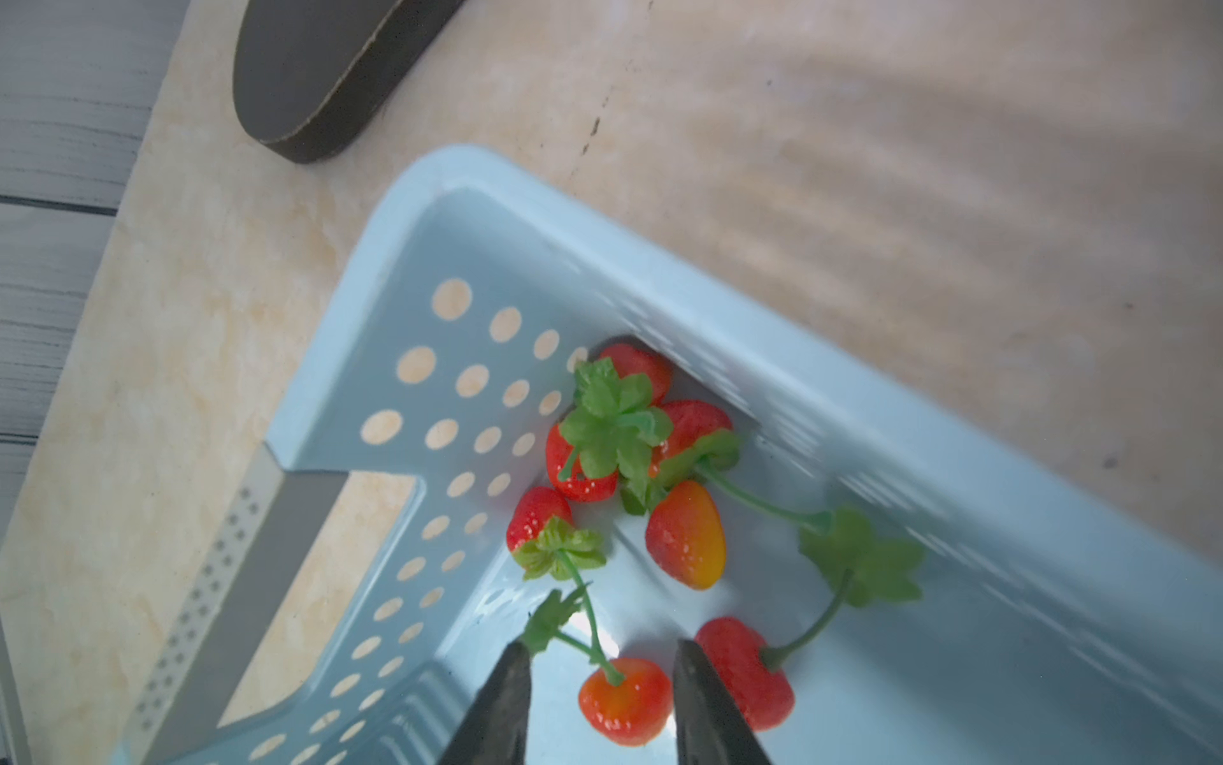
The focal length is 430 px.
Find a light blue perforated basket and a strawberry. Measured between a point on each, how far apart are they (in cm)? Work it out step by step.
Light blue perforated basket: at (1055, 655), depth: about 8.9 cm
Strawberry: at (685, 540), depth: about 10.7 cm
Difference across the image: about 7.6 cm
Depth difference = 10.7 - 8.9 = 1.8 cm
Distance = sqrt(difference across the image^2 + depth difference^2) = sqrt(7.6^2 + 1.8^2) = 7.8 cm
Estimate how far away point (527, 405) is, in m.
0.12
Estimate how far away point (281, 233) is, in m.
0.24
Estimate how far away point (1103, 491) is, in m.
0.09
